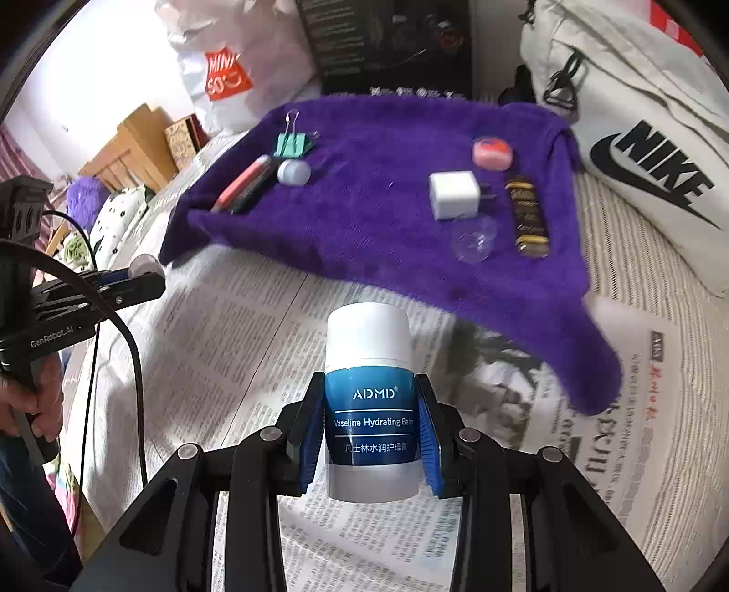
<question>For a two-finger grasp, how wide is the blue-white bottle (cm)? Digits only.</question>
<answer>3.4</answer>
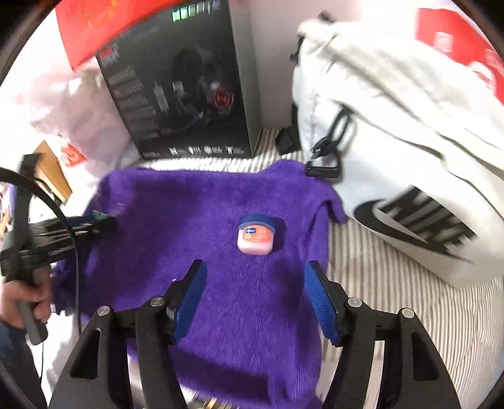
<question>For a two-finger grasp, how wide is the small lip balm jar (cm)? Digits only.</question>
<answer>3.3</answer>
